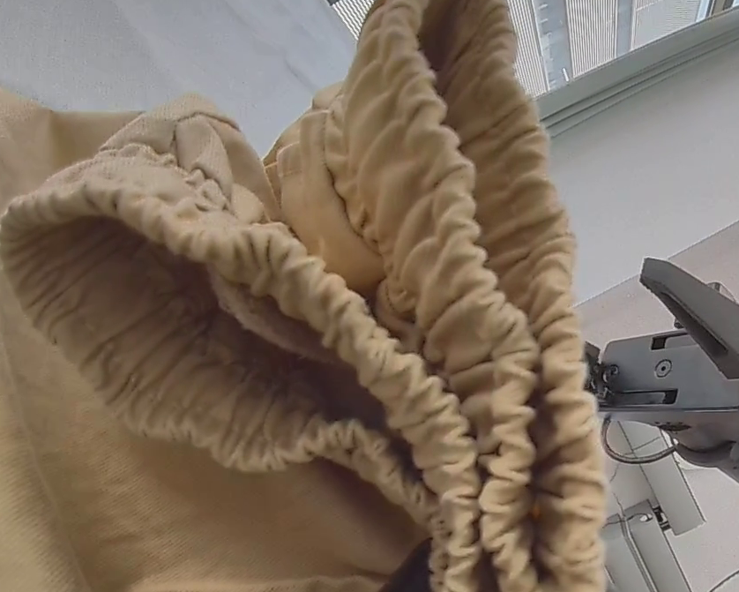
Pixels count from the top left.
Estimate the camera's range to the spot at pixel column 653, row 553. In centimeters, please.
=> 172.4 centimeters.
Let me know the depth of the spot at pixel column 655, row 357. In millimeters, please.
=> 218 millimeters.
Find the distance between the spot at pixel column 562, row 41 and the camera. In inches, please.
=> 60.4 inches.
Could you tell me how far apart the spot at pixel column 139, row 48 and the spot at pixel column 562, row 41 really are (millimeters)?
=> 1757 millimeters.
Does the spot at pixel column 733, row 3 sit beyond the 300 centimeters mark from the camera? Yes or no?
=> No.
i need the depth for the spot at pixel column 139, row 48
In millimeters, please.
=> 265 millimeters.
